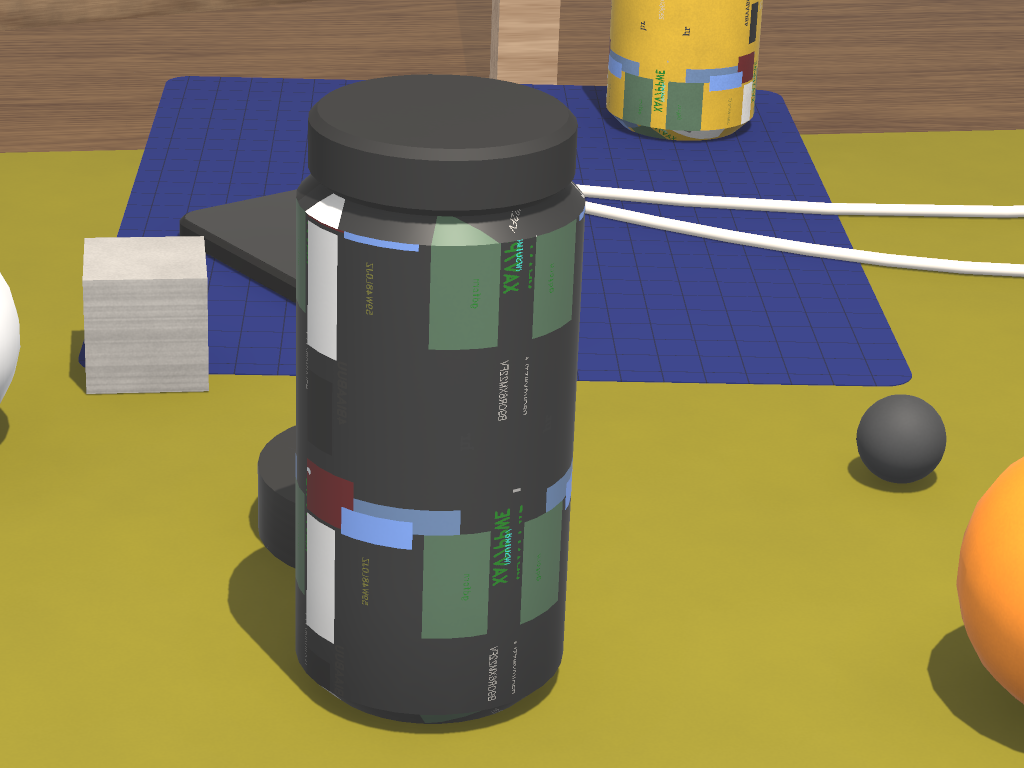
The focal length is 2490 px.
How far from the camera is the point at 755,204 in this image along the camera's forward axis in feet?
3.01

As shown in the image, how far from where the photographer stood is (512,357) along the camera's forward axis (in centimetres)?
54.1

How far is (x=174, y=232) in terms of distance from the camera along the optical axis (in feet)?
2.88

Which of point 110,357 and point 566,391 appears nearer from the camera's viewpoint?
point 566,391

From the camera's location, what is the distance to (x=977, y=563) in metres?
0.57

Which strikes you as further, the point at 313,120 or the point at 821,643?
the point at 821,643

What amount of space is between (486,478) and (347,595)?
0.146 feet

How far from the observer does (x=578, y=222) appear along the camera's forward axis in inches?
21.53

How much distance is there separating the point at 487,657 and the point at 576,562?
0.09m

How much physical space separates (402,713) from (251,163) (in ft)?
1.37

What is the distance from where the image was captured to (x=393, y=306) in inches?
20.97

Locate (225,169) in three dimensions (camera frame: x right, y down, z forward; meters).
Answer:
(-0.108, -0.081, 0.942)

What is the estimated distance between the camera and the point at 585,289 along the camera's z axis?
2.755 ft

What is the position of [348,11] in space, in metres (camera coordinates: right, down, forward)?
(-0.306, -0.696, 4.651)

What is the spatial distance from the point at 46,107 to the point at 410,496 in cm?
359.3

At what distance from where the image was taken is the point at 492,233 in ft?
1.74

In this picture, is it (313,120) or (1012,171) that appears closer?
(313,120)

